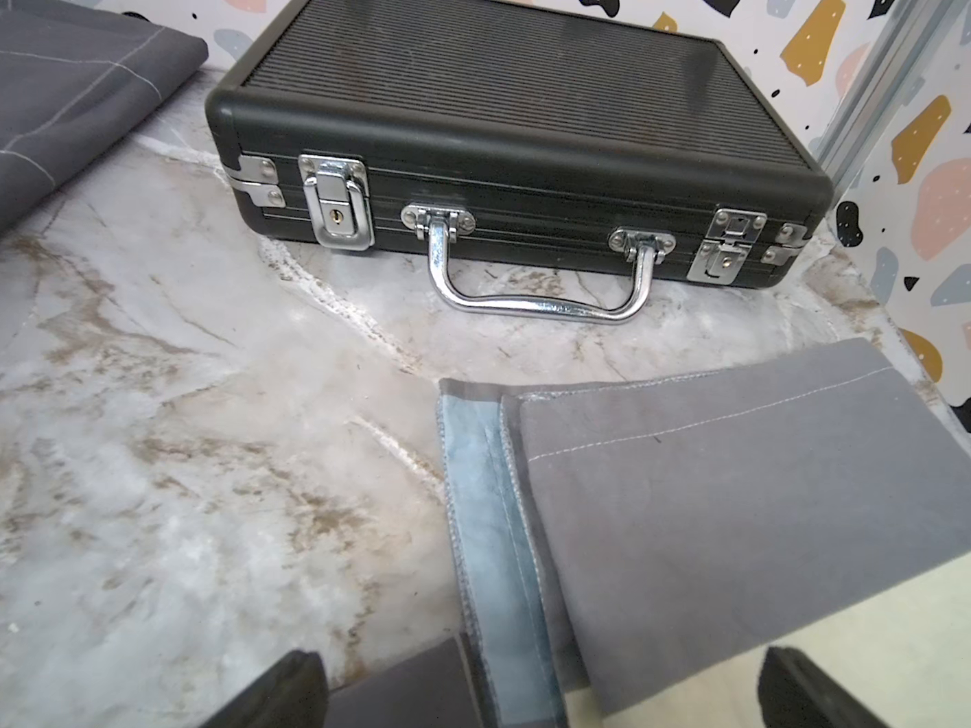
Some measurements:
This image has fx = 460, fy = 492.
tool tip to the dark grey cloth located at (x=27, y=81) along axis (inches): 9
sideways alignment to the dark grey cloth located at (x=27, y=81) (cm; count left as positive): 29
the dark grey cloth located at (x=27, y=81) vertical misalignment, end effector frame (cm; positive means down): -13
